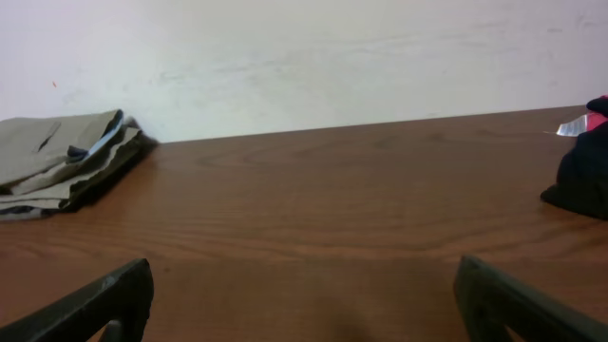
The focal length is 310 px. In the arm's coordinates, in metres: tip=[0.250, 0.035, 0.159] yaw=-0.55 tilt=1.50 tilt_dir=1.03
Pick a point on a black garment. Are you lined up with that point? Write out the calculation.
Black garment: at (579, 191)
Where the gripper would land if lowered vertically: below the picture
Error right in the picture ≈ 0.271 m
Error up in the picture ≈ 0.212 m
Picture right, in the arm's axes = (cos(yaw), sin(yaw)) = (cos(-0.55), sin(-0.55)) = (0.853, -0.523)
Picture up, in the arm's axes = (-sin(yaw), cos(yaw)) = (0.523, 0.853)
Move = error right × picture right + error up × picture up = 0.271 × (0.853, -0.523) + 0.212 × (0.523, 0.853) = (0.342, 0.039) m
Target = tip + move = (0.250, 0.035) + (0.342, 0.039) = (0.592, 0.074) m
Distance to move = √(0.342² + 0.039²) = 0.344 m
Lined up (within 0.02 m)? 0.344 ≥ 0.02, so no
